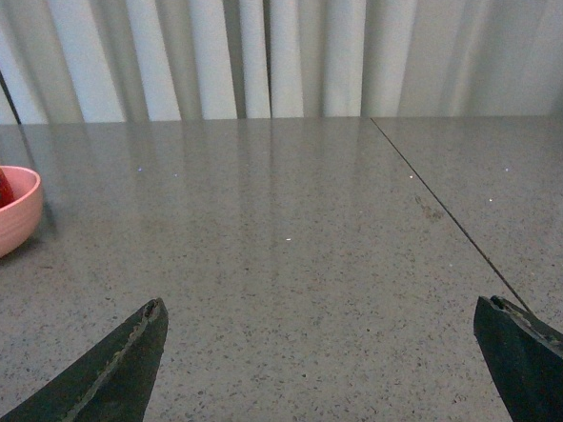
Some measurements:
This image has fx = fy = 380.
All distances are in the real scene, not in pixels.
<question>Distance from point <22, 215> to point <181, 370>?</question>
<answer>20.2 centimeters</answer>
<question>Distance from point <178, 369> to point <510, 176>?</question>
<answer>45.1 centimeters</answer>
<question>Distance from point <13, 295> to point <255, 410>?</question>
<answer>21.5 centimeters</answer>
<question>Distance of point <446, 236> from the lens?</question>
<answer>35.5 centimeters</answer>
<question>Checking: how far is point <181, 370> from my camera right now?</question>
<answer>22.7 centimeters</answer>
